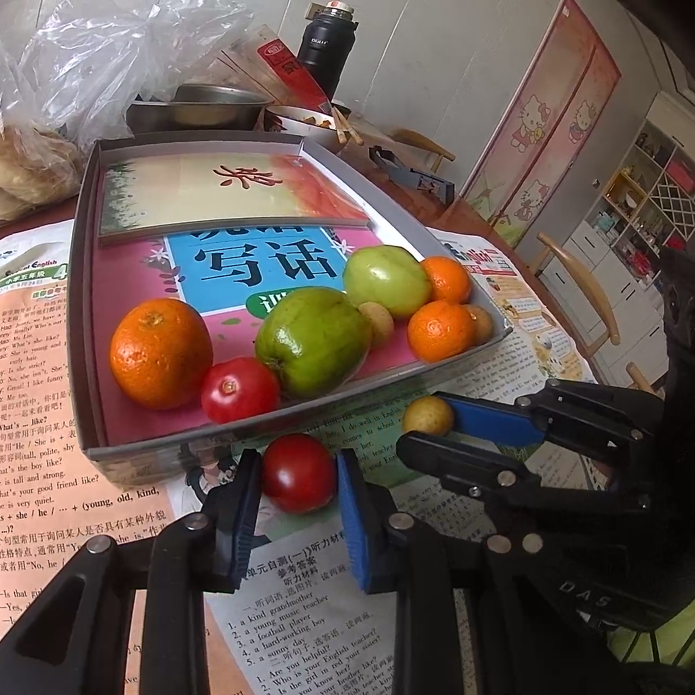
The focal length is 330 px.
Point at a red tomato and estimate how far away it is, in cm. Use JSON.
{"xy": [298, 472], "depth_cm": 10.9}
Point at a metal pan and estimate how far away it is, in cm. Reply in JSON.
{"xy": [202, 105], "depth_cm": 22.8}
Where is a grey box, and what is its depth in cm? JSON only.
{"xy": [82, 299], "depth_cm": 12.4}
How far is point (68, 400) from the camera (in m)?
0.12
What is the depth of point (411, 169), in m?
0.45
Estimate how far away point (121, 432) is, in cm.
11.0
